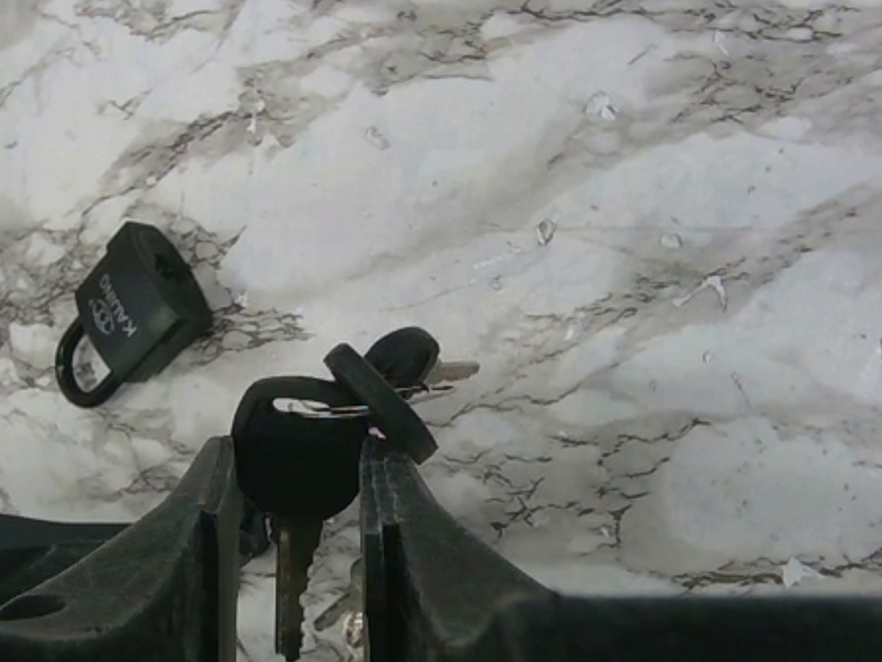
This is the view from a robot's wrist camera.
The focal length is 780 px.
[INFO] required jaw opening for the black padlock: 2 inches
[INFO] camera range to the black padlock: 13 inches
